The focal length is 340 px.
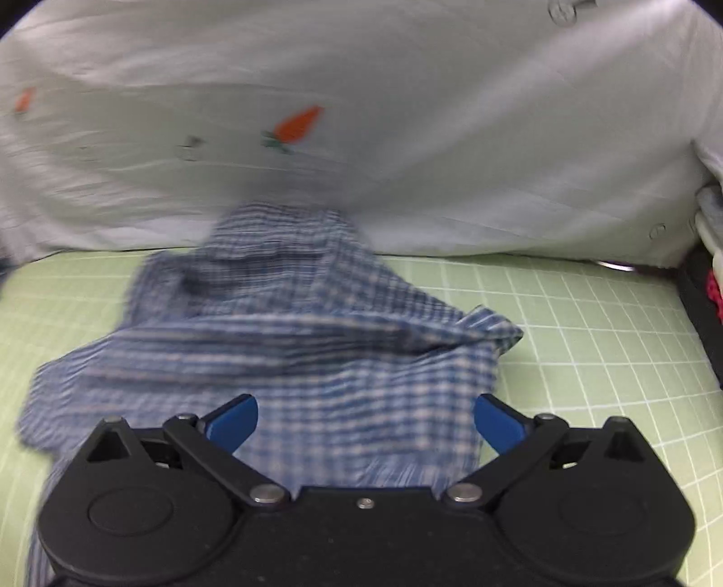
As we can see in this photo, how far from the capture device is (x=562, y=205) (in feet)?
0.907

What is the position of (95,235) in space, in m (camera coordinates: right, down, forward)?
(-0.410, -0.121, 0.370)

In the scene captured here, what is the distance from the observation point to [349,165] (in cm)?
29.0

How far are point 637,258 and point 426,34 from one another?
1.091 ft

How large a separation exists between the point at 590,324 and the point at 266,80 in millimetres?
386

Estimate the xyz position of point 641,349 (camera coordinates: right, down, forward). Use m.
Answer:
(0.291, 0.036, 0.273)

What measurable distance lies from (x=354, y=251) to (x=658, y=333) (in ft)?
1.189

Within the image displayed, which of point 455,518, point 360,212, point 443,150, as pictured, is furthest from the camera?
point 360,212

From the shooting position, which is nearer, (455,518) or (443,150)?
(455,518)

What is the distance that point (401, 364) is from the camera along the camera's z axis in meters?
0.234

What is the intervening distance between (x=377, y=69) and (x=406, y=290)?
0.617 ft

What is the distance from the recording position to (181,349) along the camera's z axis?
0.725 feet

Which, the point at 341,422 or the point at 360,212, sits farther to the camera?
the point at 360,212

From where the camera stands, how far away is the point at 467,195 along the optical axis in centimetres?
29.5

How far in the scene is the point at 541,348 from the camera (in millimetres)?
276

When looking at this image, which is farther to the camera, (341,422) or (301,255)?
(301,255)

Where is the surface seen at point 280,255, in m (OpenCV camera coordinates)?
(-0.080, -0.055, 0.294)

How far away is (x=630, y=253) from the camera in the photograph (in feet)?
0.980

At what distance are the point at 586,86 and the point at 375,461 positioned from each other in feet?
1.069

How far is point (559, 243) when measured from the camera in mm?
309

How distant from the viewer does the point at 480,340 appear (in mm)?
222

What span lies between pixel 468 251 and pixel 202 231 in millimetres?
310

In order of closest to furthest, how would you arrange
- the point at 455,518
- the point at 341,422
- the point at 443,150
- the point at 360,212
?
the point at 455,518
the point at 341,422
the point at 443,150
the point at 360,212
